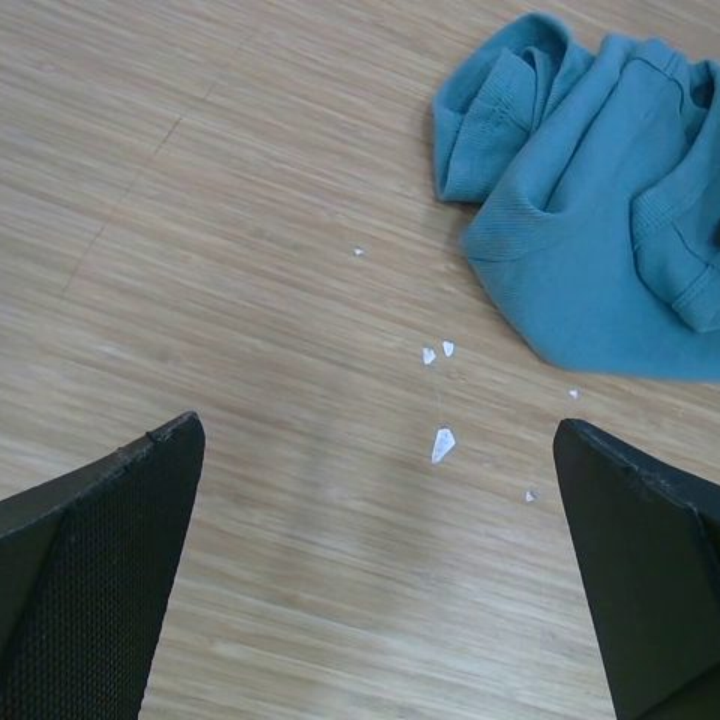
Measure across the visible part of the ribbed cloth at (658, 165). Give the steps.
Real size ≈ 16.8 cm
Edge pixels: (646, 375), (666, 46)
Size in pixels = √((666 - 646)² + (375 - 46)²) = 330 px
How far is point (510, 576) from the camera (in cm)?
25.7
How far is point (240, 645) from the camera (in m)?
0.23
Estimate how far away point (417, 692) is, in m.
0.24
